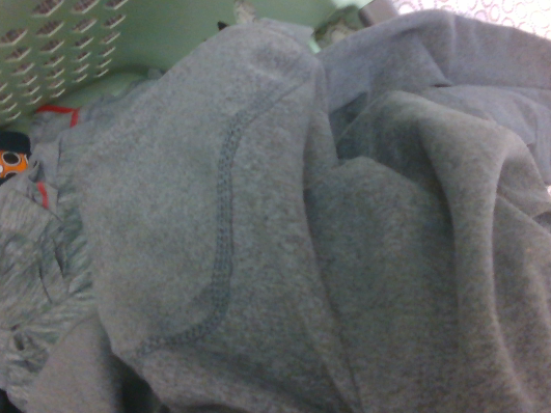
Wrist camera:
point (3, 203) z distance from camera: 69 centimetres
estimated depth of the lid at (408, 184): No lid visible
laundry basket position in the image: (91, 3)
